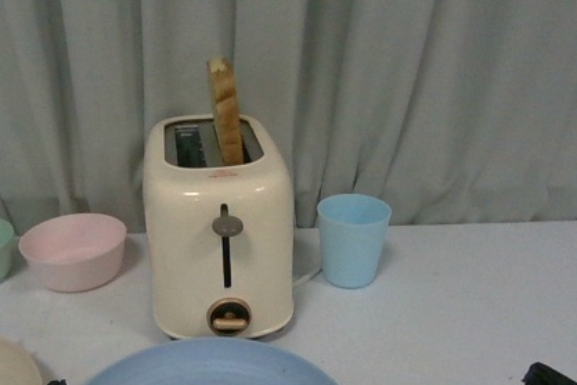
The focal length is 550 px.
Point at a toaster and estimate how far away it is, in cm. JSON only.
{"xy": [217, 218], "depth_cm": 44.3}
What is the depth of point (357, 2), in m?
0.550
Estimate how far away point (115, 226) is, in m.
0.677
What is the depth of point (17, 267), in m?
0.660
